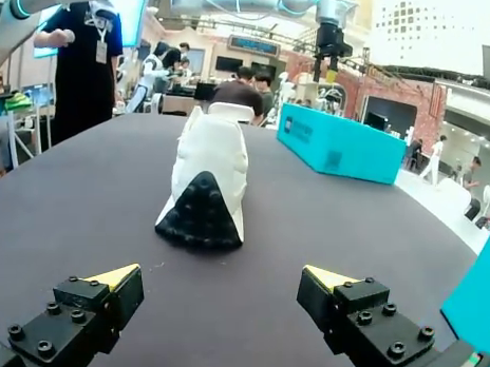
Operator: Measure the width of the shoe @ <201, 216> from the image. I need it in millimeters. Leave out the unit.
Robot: 71
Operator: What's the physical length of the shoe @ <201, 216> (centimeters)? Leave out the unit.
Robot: 12.2
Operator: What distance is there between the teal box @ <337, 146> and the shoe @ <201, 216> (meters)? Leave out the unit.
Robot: 0.421
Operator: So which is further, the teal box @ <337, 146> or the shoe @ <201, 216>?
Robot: teal box
